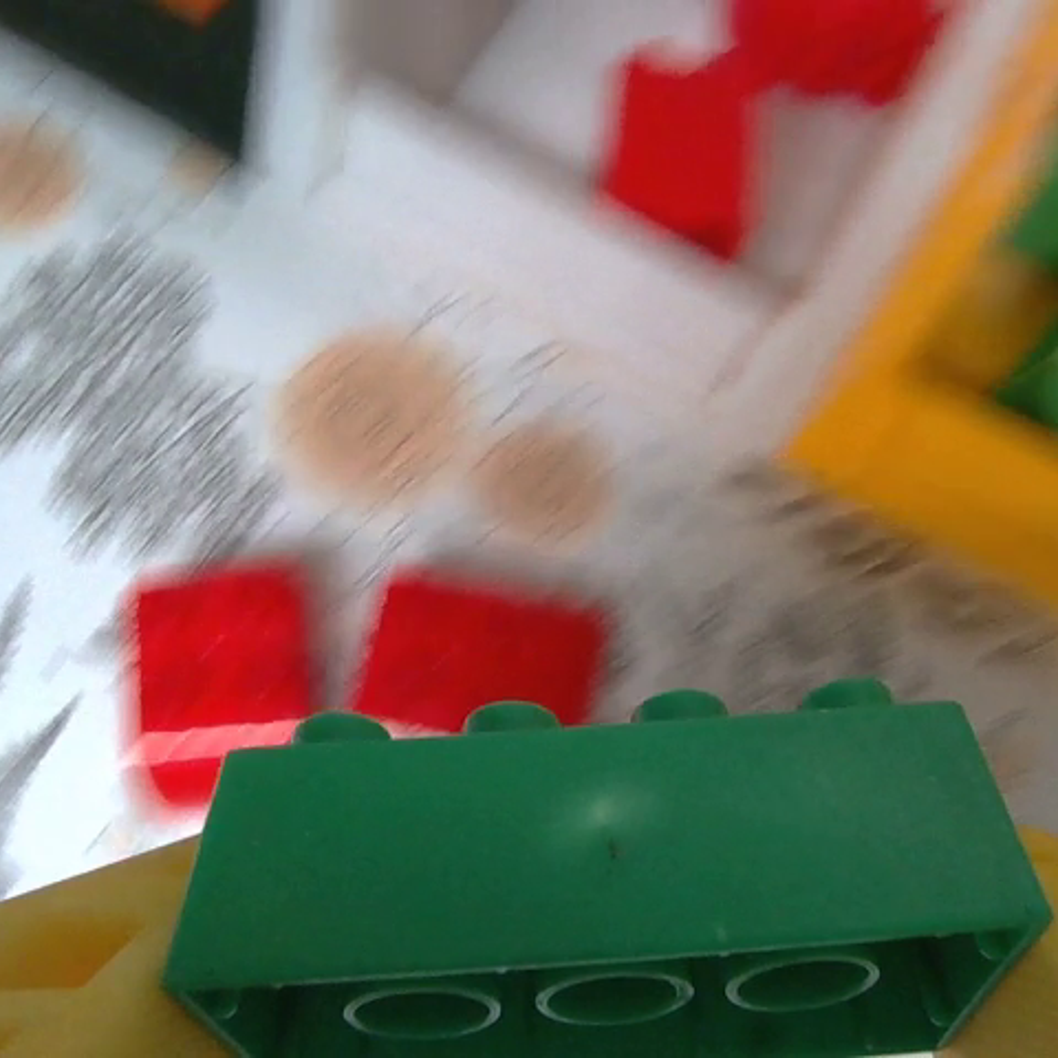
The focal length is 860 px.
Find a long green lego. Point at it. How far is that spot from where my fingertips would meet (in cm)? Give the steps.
Where the fingertips would meet: pixel (608, 856), depth: about 9.3 cm
Long green lego: pixel (605, 884), depth: about 6.2 cm
Ahead = object depth - fingertip depth = 6.2 - 9.3 = -3.1 cm
Right of the fingertips: about -0.1 cm
Down from the fingertips: about -1.0 cm
Straight-line distance = sqrt(ahead^2 + right^2 + down^2) = sqrt((-3.1)^2 + (-0.1)^2 + (-1.0)^2) = 3.3 cm
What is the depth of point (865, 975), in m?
0.07
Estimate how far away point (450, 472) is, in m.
0.20
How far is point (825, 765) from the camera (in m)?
0.07
